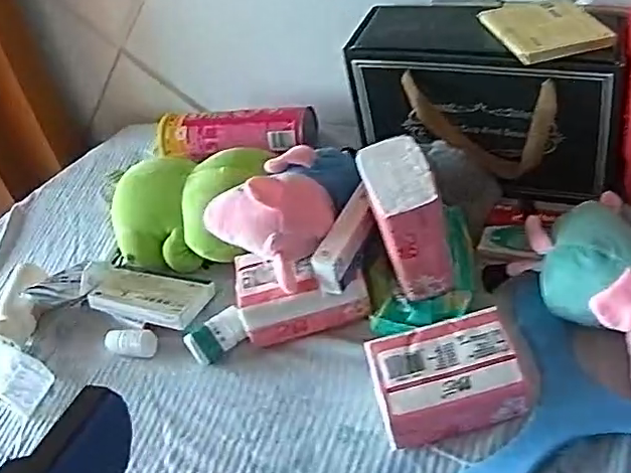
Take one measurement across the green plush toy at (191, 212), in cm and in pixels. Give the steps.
Physical size ≈ 12.0 cm
Edge pixels: (187, 159), (197, 268)
Size in pixels = sqrt((197 - 187)^2 + (268 - 159)^2) = 109 px
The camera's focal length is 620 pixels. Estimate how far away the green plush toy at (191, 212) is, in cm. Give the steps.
Depth = focal length * physical size / size in pixels = 620 * 12.0 / 109 = 68.3 cm
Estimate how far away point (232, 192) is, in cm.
55.7
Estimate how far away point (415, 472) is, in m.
0.469
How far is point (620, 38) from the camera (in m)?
0.559
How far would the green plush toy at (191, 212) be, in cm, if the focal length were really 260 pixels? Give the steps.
Depth = focal length * physical size / size in pixels = 260 * 12.0 / 109 = 28.6 cm
